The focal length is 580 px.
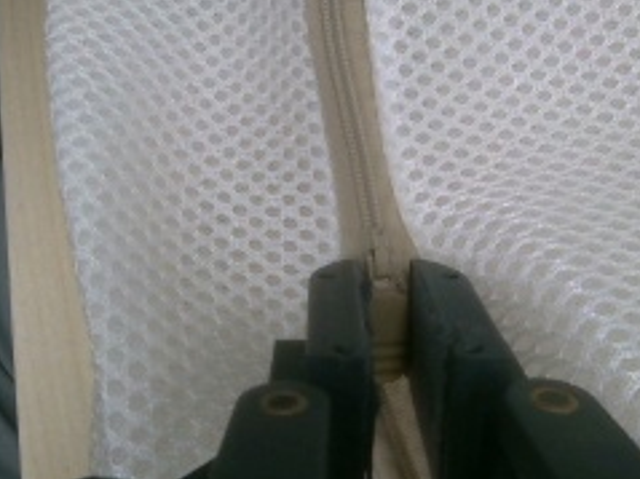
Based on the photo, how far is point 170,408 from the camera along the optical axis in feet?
0.299

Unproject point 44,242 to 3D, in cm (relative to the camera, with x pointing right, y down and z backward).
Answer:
(-7.1, 0.1, -15.1)

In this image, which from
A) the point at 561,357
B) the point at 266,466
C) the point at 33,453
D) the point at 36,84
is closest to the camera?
the point at 266,466

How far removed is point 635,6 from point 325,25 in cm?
7.0

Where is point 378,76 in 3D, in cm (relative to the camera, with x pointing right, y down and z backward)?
(1.1, -3.1, -11.1)

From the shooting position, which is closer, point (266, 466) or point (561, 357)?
point (266, 466)

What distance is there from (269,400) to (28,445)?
0.101m

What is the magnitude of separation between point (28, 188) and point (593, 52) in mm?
139

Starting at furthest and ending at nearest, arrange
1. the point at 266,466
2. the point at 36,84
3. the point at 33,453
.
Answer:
1. the point at 36,84
2. the point at 33,453
3. the point at 266,466

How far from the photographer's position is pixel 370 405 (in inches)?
2.99

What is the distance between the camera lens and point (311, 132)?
0.361 ft

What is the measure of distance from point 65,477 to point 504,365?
0.111 metres

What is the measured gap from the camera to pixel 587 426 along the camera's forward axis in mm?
61

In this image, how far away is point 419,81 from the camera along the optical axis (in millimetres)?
111

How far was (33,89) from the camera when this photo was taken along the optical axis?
16.3 centimetres

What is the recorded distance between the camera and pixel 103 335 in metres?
0.095

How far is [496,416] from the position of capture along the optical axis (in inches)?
2.72

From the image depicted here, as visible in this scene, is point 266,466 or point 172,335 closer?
point 266,466

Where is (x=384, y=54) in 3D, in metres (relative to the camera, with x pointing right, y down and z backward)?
(0.012, -0.035, -0.112)

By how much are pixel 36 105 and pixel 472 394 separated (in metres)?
0.143

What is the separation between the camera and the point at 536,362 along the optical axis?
0.095m

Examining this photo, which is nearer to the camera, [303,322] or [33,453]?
[303,322]

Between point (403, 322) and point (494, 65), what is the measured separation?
0.055 meters
